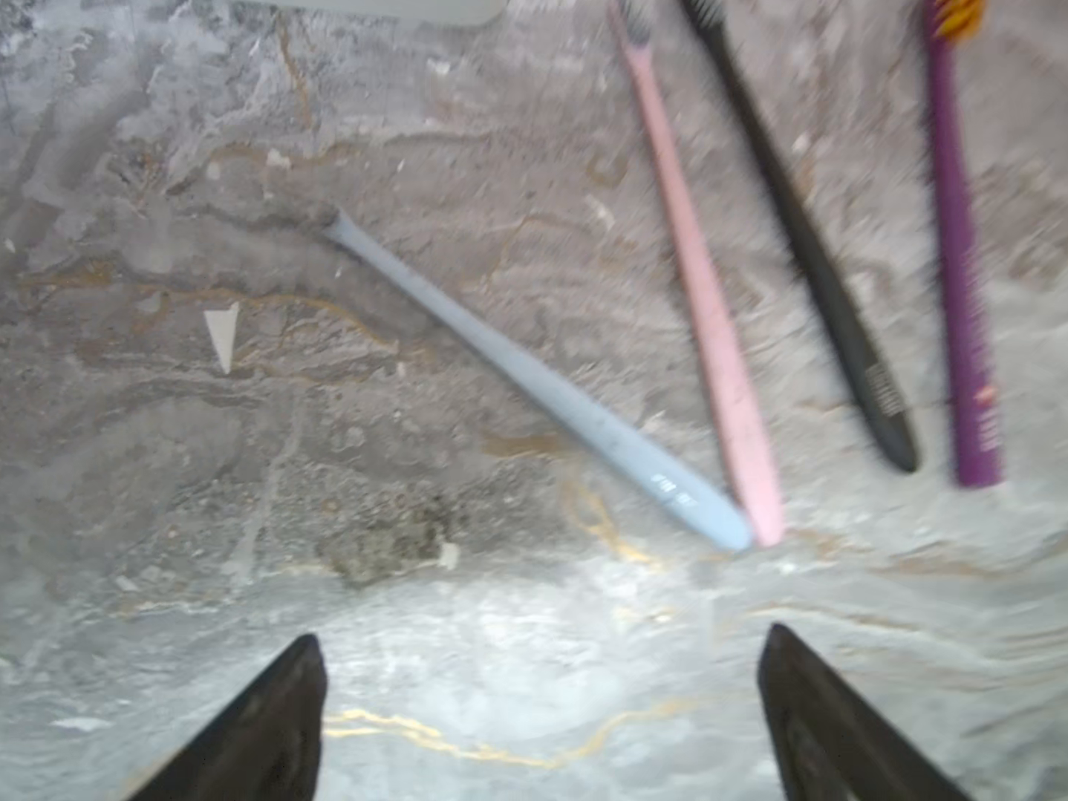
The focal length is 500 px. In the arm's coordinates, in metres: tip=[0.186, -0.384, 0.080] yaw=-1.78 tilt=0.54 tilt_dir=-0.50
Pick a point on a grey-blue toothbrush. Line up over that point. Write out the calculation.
Grey-blue toothbrush: pixel (662, 475)
Spot straight below the gripper: (508, 545)
Offset right in the image ≈ 0.051 m
Offset up in the image ≈ 0.019 m
Image right, in the arm's axes = (cos(yaw), sin(yaw)) = (cos(-1.78), sin(-1.78)) = (-0.208, -0.978)
Image up, in the arm's axes = (-sin(yaw), cos(yaw)) = (0.978, -0.208)
Move = offset right * image right + offset up * image up = 0.051 * (-0.208, -0.978) + 0.019 * (0.978, -0.208) = (0.008, -0.054) m
Goal = tip + move = (0.186, -0.384) + (0.008, -0.054) = (0.194, -0.438) m
Length of the move = sqrt(0.008^2 + (-0.054)^2) = 0.055 m
Lined up already (within 0.02 m)? 0.055 >= 0.02, so no
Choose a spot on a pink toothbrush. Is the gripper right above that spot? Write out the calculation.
Pink toothbrush: pixel (751, 465)
Spot straight below the gripper: (508, 545)
Offset right in the image ≈ 0.080 m
Offset up in the image ≈ 0.022 m
Image right, in the arm's axes = (cos(yaw), sin(yaw)) = (cos(-1.78), sin(-1.78)) = (-0.208, -0.978)
Image up, in the arm's axes = (-sin(yaw), cos(yaw)) = (0.978, -0.208)
Move = offset right * image right + offset up * image up = 0.080 * (-0.208, -0.978) + 0.022 * (0.978, -0.208) = (0.005, -0.083) m
Goal = tip + move = (0.186, -0.384) + (0.005, -0.083) = (0.191, -0.467) m
Length of the move = sqrt(0.005^2 + (-0.083)^2) = 0.083 m
Lined up (within 0.02 m)? 0.083 >= 0.02, so no
